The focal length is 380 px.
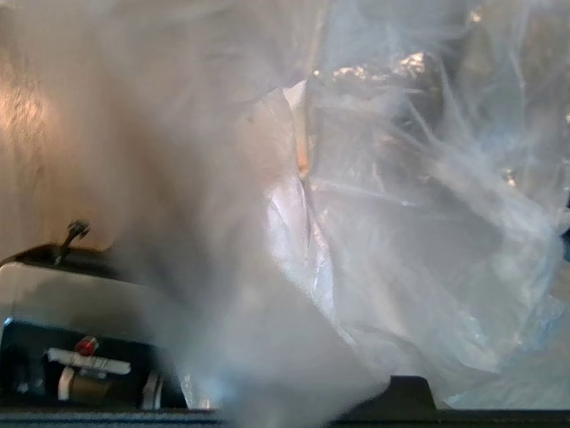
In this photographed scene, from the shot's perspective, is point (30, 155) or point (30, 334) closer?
point (30, 334)

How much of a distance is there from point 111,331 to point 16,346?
173 millimetres

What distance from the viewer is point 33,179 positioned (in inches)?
29.81

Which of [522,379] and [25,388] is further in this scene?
[522,379]

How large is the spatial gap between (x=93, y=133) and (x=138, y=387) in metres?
0.46

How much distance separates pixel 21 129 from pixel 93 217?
0.22 m

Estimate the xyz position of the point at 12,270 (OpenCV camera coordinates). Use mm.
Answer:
(-388, 80, 527)

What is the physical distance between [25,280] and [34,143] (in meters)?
0.34

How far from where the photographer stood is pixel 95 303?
52.5 cm

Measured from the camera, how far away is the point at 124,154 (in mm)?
722

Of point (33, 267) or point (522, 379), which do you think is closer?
point (33, 267)

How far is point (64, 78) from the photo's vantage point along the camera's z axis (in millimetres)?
692

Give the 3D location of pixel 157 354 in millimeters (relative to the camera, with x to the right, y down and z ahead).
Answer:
(-184, 203, 544)

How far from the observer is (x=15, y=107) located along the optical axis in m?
0.72

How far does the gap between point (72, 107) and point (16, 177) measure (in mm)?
202

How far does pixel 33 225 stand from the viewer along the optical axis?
78.5cm

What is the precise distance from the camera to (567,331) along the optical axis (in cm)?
75.3

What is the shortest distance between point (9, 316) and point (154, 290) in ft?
0.79

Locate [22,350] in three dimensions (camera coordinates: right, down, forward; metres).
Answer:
(-0.406, 0.212, 0.574)

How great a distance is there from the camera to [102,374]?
1.872ft

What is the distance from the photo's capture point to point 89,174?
0.74 meters
